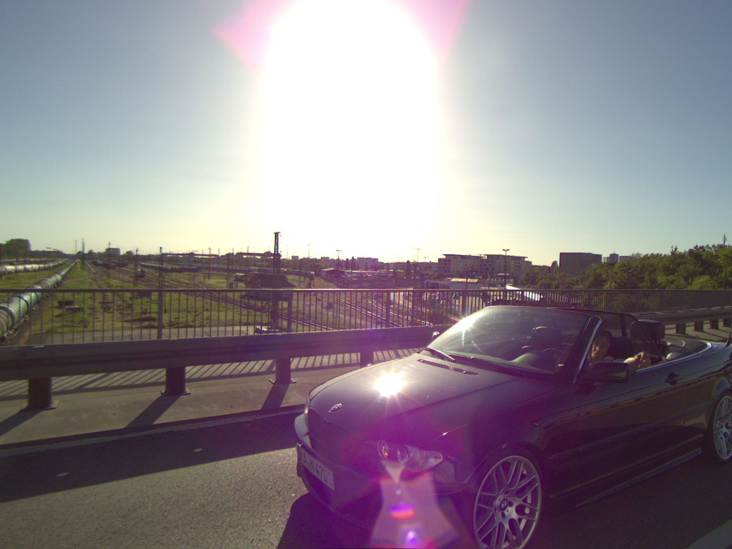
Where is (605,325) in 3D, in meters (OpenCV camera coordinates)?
(2.60, 0.54, 4.85)

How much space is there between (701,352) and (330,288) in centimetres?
685

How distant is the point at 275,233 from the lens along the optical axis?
217 ft

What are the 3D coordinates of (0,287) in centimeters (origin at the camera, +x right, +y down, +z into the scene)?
(-539, 19, 674)

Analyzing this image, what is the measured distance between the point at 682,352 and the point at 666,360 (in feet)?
1.34

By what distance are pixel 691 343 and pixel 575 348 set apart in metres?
1.09

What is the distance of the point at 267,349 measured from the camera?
225 inches

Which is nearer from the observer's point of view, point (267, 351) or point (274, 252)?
point (267, 351)

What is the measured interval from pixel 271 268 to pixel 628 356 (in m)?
64.6

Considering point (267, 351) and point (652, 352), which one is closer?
point (652, 352)

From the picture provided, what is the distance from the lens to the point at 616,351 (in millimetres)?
4218

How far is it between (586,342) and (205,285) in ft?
20.9

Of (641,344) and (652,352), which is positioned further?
(652,352)

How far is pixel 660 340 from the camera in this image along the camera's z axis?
165 inches

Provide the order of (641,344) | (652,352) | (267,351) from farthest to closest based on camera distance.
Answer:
1. (267,351)
2. (652,352)
3. (641,344)

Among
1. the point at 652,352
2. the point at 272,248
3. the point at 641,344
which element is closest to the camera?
the point at 641,344

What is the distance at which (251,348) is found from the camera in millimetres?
5641

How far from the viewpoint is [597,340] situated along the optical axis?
15.5ft

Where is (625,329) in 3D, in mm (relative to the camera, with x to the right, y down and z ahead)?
(2745, 556, 4731)

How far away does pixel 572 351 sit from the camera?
193 inches

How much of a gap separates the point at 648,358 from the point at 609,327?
87cm

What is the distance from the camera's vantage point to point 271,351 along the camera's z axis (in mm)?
5722

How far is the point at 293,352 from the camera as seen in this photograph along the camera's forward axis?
233 inches
